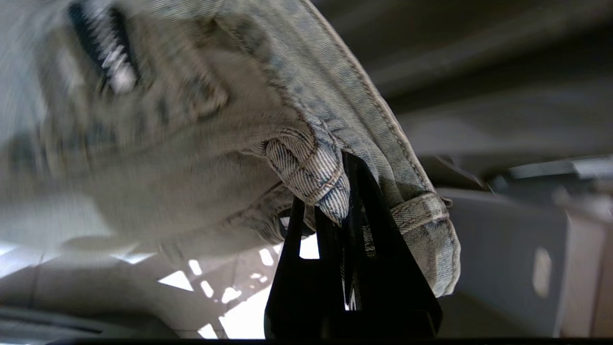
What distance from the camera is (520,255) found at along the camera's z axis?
1.989 feet

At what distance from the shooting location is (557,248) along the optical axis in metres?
0.57

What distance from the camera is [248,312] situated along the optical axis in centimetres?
65.5

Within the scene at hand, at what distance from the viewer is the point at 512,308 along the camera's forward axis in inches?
24.44

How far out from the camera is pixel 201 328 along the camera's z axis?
0.62 meters

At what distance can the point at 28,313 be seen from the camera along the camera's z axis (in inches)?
20.12

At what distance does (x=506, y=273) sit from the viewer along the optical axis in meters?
0.63
